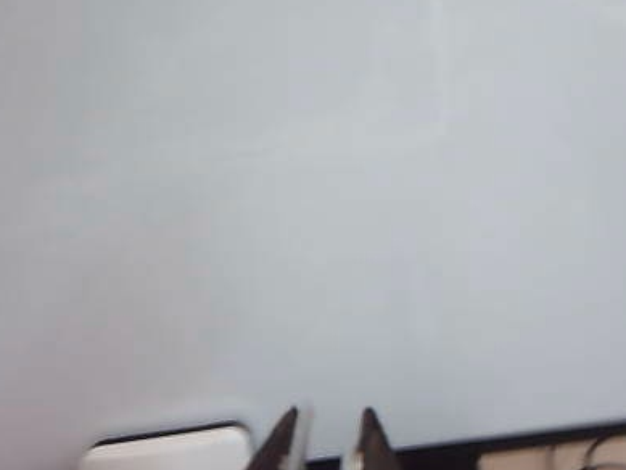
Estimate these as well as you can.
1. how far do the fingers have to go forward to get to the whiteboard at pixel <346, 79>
Looks like 37.7 centimetres.
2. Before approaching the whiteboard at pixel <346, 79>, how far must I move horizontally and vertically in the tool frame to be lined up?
It's 3.5 centimetres left and 14.6 centimetres down.
